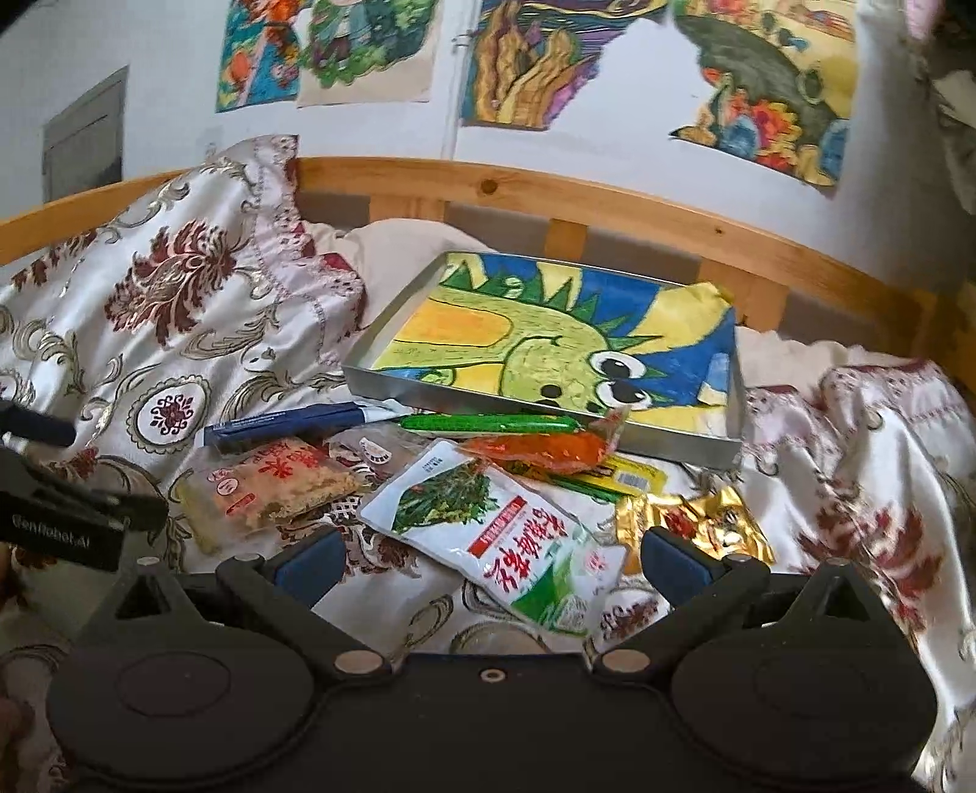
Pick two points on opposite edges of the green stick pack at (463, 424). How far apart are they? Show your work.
Real size ~ 14.6 cm
Edges: (398, 424), (583, 425)
Apparent size = sqrt((583 - 398)**2 + (425 - 424)**2) = 185 px
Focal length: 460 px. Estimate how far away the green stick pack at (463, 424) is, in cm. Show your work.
Distance from the camera = focal length * real size / apparent size = 460 * 14.6 / 185 = 36.3 cm
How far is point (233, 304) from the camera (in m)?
0.44
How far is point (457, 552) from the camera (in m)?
0.23
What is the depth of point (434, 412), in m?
0.40
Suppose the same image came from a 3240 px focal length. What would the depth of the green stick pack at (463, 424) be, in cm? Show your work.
Distance from the camera = focal length * real size / apparent size = 3240 * 14.6 / 185 = 255.7 cm
